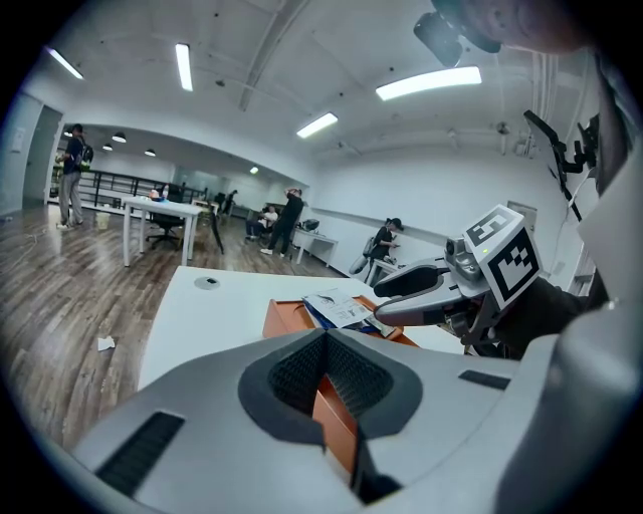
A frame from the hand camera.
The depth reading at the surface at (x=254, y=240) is 4.12 m.
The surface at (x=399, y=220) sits 2.51 m from the camera.
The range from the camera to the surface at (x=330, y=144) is 3.59 m.
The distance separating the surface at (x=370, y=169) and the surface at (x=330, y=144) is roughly 1.43 m.
